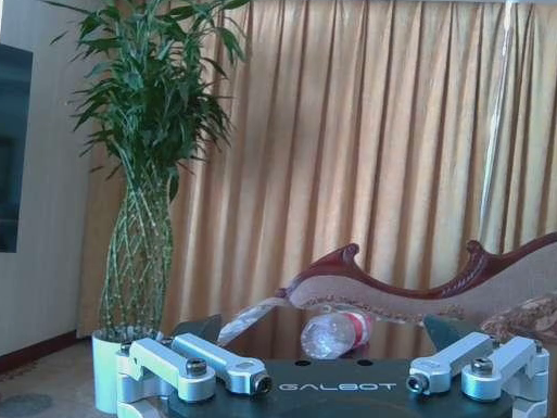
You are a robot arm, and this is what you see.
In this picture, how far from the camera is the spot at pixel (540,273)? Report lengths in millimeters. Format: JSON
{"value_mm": 1785}
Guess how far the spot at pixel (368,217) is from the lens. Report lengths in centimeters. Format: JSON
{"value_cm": 251.2}
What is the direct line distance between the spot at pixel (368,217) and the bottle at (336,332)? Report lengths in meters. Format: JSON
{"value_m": 1.982}
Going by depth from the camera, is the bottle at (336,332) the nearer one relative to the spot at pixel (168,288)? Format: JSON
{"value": true}
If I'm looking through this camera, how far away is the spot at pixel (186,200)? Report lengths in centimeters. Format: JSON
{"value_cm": 274.0}
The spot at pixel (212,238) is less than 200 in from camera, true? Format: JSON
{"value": true}
